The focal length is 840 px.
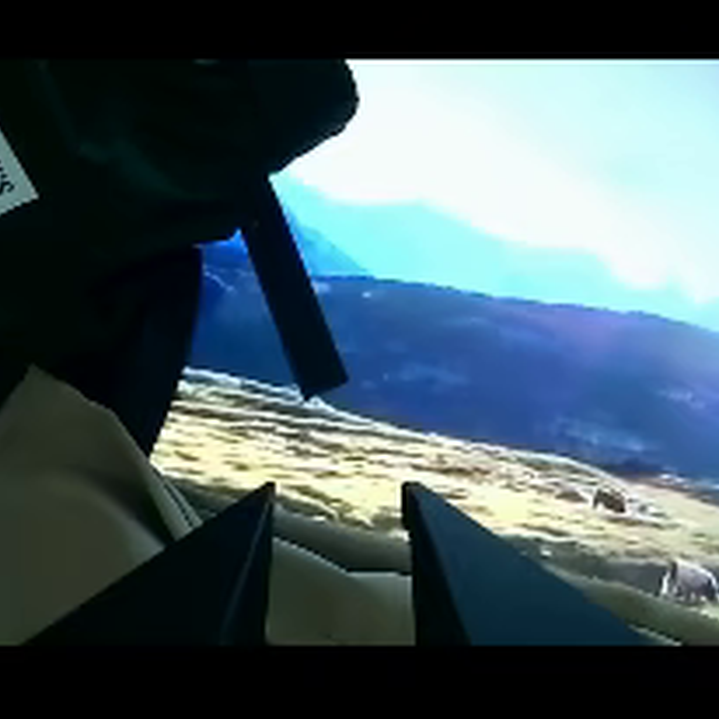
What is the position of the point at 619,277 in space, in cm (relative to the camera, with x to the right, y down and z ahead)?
(14.5, -4.6, 47.2)

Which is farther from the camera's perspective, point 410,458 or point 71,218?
point 410,458

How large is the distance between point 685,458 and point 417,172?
0.21 m

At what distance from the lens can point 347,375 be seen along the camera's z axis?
412 millimetres

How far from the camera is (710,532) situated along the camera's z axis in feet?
1.47

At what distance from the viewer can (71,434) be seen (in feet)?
1.09

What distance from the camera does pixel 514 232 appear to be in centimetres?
47.0

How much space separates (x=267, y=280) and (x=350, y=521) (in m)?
0.13

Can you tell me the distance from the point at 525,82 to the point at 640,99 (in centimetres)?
6.8

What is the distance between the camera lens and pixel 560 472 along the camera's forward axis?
0.45m

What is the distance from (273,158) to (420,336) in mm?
133

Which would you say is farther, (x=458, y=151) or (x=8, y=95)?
(x=458, y=151)

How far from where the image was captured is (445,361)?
0.46 metres

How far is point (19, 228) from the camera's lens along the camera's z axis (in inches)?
12.16

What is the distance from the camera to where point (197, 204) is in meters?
0.36

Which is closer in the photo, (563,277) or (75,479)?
(75,479)

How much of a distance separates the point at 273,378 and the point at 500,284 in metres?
0.14

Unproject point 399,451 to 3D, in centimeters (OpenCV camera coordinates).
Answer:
(2.1, 4.9, 44.2)

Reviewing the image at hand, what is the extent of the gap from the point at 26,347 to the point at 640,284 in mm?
324

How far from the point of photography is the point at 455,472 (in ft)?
1.45

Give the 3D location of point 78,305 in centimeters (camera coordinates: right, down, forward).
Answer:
(-11.3, -2.2, 33.4)
